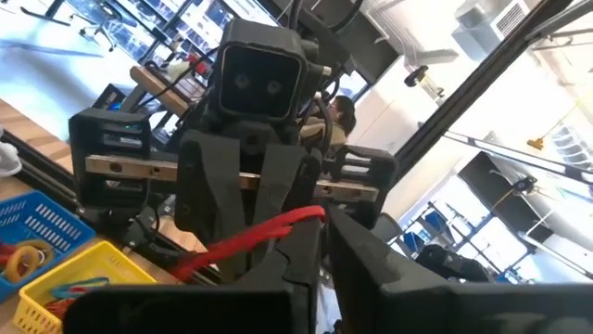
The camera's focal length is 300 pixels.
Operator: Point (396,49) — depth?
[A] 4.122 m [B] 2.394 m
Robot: [A] 4.122 m
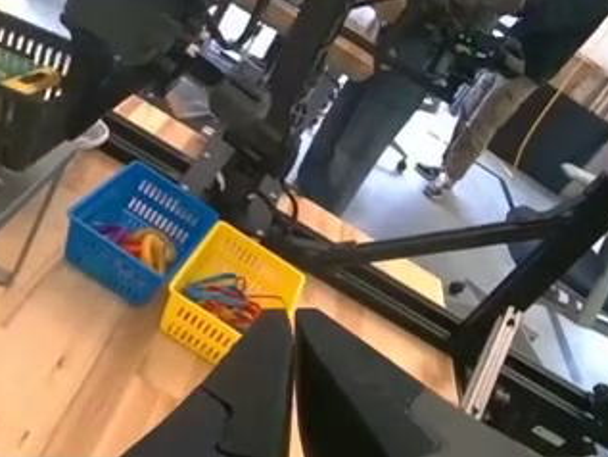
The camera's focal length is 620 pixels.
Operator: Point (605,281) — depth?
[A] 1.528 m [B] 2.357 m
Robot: [B] 2.357 m
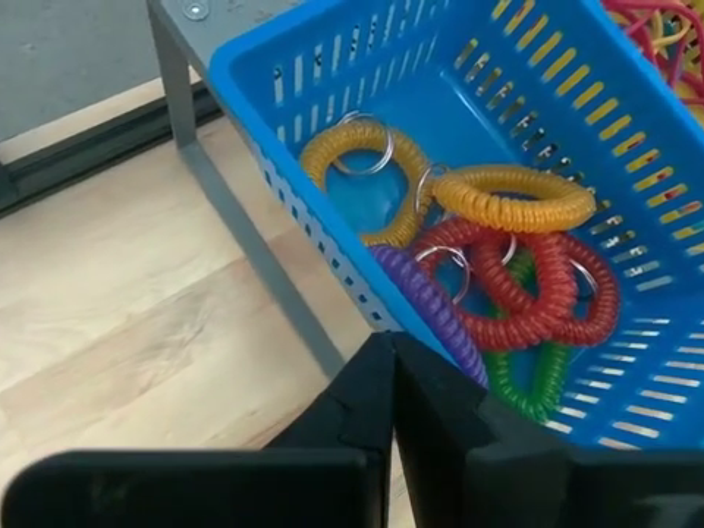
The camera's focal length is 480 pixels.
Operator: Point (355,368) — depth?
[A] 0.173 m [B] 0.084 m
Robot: [B] 0.084 m
